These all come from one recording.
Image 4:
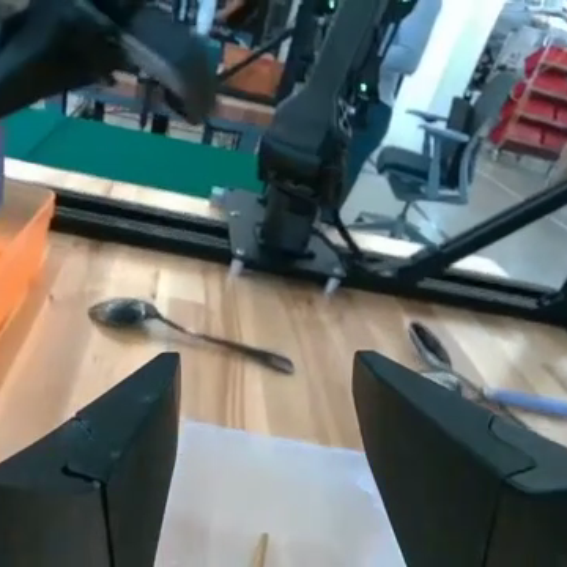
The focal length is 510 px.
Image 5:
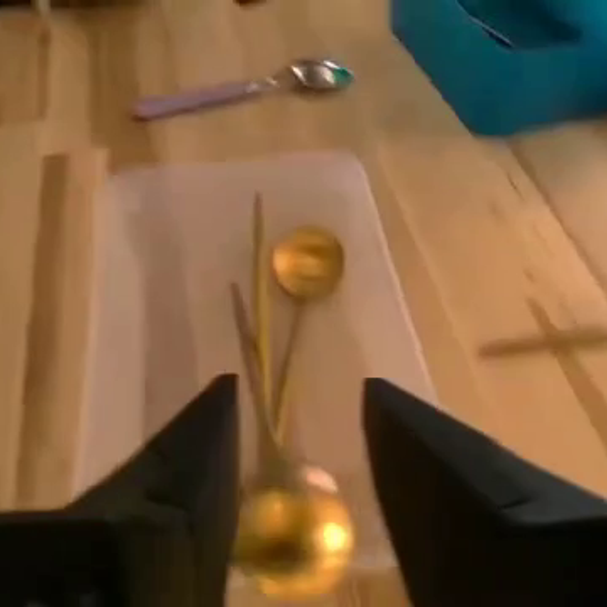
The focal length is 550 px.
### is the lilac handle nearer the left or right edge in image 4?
right

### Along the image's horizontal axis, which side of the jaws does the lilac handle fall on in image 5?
left

